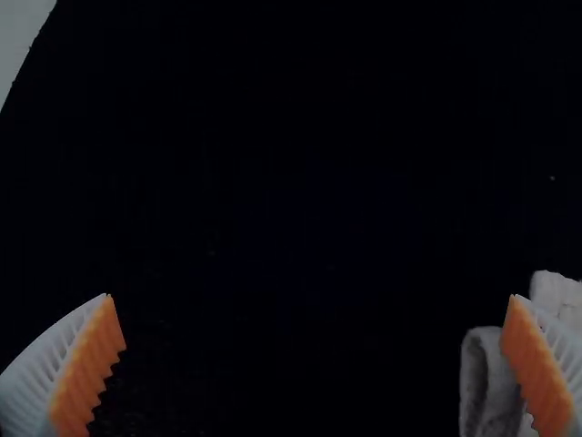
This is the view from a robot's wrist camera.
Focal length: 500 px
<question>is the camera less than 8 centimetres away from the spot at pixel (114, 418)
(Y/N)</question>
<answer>N</answer>
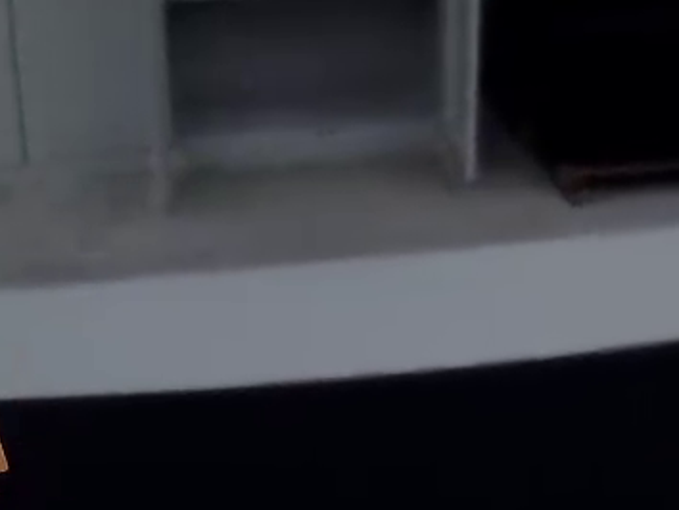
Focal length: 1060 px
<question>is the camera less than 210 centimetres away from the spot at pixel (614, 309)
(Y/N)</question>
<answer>Y</answer>
